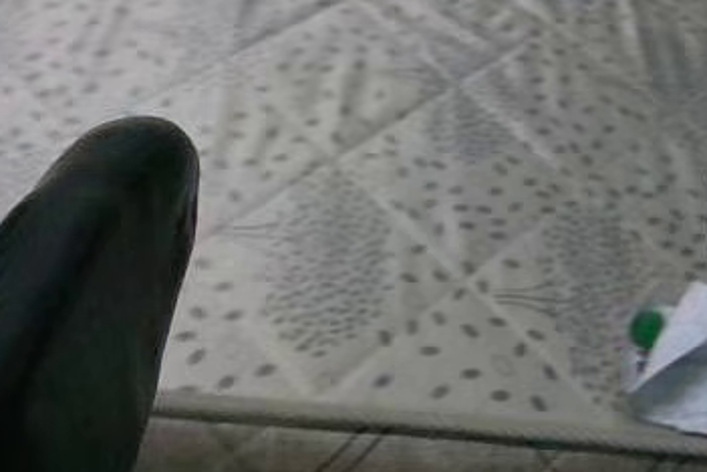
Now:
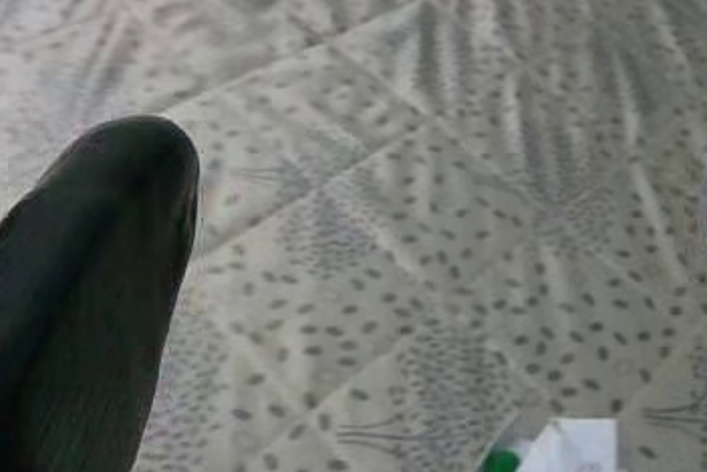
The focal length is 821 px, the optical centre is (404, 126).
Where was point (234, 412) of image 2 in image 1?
[402, 276]
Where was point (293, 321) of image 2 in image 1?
[445, 201]
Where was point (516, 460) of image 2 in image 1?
[661, 321]
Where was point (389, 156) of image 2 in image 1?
[517, 58]
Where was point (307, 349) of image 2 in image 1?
[461, 225]
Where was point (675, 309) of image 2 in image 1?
out of view
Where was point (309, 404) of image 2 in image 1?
[467, 271]
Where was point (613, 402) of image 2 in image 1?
out of view
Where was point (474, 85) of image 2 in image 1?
out of view
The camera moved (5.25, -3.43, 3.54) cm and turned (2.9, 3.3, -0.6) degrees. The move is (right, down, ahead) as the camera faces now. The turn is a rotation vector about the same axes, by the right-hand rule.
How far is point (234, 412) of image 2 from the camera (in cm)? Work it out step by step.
Match in image 1: (402, 276)
Lens distortion: small
Without the rotation = (402, 276) rotated by (-2.9, -3.3, 0.6) degrees = (353, 319)
Disparity in x = 353 − 234 = 119 px
Pixels from centre = 353 − 404 = -51 px
Depth = (focal length × move right − pixels from centre × move ahead) / disparity = (821 × 5.25 − (-51) × 3.54) / 119 = (4310.25 − (-180.54)) / 119 = 4490.79 / 119 = 37.7 cm
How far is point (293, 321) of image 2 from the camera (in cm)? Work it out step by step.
Match in image 1: (445, 201)
Lens distortion: small
Without the rotation = (445, 201) rotated by (-2.9, -3.3, 0.6) degrees = (397, 243)
Disparity in x = 397 − 293 = 104 px
Pixels from centre = 397 − 404 = -7 px
Depth = (focal length × move right − pixels from centre × move ahead) / disparity = (821 × 5.25 − (-7) × 3.54) / 104 = (4310.25 − (-24.78)) / 104 = 4335.03 / 104 = 41.7 cm
